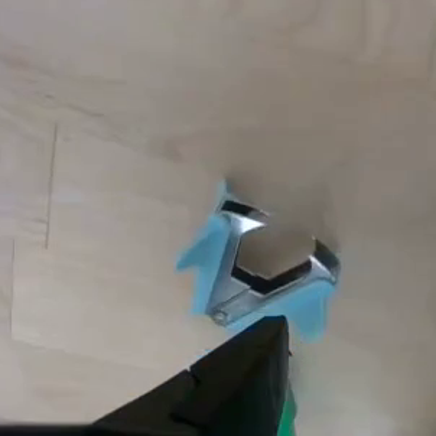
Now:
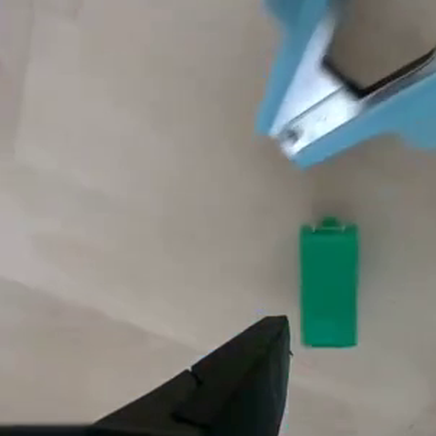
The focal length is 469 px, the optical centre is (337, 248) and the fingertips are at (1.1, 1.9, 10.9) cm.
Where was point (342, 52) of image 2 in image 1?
[247, 264]
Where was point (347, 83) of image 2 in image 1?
[252, 285]
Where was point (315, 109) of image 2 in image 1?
[234, 299]
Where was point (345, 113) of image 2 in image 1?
[256, 303]
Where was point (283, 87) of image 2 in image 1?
[209, 285]
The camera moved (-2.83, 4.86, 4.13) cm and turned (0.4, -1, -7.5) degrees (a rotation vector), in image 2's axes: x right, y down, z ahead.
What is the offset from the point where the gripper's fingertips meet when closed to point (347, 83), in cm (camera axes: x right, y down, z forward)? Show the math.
Match in image 1: (252, 285)
Lens distortion: small
Corrected for the turn = (252, 285) rotated by (-0.4, 1, 7.5) degrees = (256, 277)
Disparity in y = 277 - 83 = 194 px
Pixels from centre = 277 - 248 = 29 px
Depth = (focal length * move down - pixels from centre * move ahead) / disparity = (469 * 4.86 - 29 * 4.13) / 194 = (2279.34 - 119.77) / 194 = 2159.57 / 194 = 11.1 cm
Right of the camera = (x - centre x) * depth / focal length = (347 - 337) * 11.1 / 469 = 0.2 cm
Down from the camera = (y - centre y) * depth / focal length = (83 - 248) * 11.1 / 469 = -3.9 cm
From the fingertips = (right, down, depth) - fingertips = (0.2, -3.9, 11.1) - (1.1, 1.9, 10.9) = (-0.9, -5.8, 0.2) cm
Would closing now pinch that exact spot? no
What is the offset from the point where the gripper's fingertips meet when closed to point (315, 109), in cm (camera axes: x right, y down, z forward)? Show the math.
Match in image 1: (234, 299)
Lens distortion: small
Corrected for the turn = (234, 299) rotated by (-0.4, 1, 7.5) degrees = (236, 289)
Disparity in y = 289 - 109 = 180 px
Pixels from centre = 289 - 248 = 41 px
Depth = (focal length * move down - pixels from centre * move ahead) / disparity = (469 * 4.86 - 41 * 4.13) / 180 = (2279.34 - 169.33) / 180 = 2110.01 / 180 = 11.7 cm
Right of the camera = (x - centre x) * depth / focal length = (315 - 337) * 11.7 / 469 = -0.5 cm
Down from the camera = (y - centre y) * depth / focal length = (109 - 248) * 11.7 / 469 = -3.5 cm
From the fingertips = (right, down, depth) - fingertips = (-0.5, -3.5, 11.7) - (1.1, 1.9, 10.9) = (-1.6, -5.4, 0.8) cm
Would closing now pinch that exact spot? no
